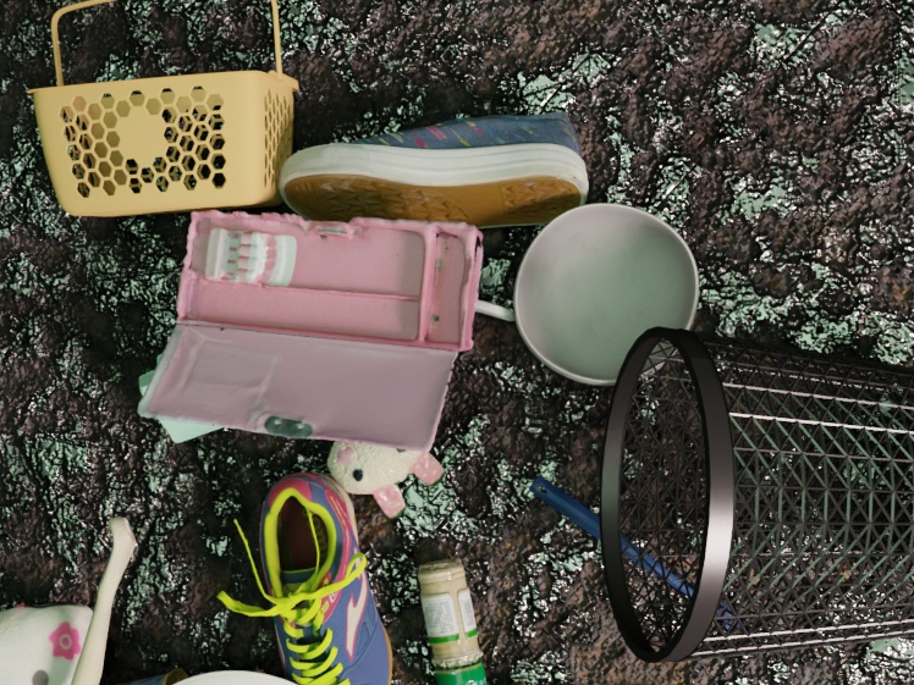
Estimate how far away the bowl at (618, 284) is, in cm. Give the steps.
Opposite edges: (514, 294), (699, 294)
True span ≈ 13.9 cm
Apparent span = 699 − 514 = 185 px
Focal length ≈ 1120 px
Distance from the camera = focal length × true span ÷ apparent span = 1120 × 13.9 ÷ 185 = 84.2 cm
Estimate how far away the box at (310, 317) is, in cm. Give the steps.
Opposite edges: (168, 339), (473, 341)
True span ≈ 22.2 cm
Apparent span = √((473 − 168)² + (341 − 339)²) = 305 px
Distance from the camera = focal length × true span ÷ apparent span = 1120 × 22.2 ÷ 305 = 81.5 cm
